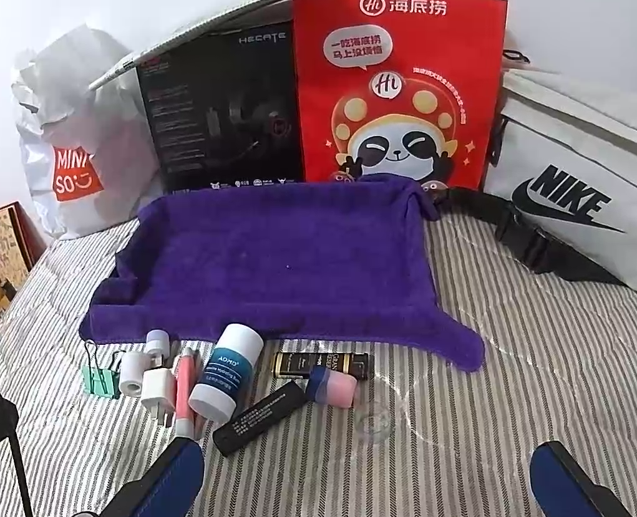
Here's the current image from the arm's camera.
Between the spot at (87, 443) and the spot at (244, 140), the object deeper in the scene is the spot at (244, 140).
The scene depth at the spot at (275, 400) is twenty-eight centimetres.
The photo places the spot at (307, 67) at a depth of forty centimetres.
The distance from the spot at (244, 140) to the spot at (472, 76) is twenty-nine centimetres.
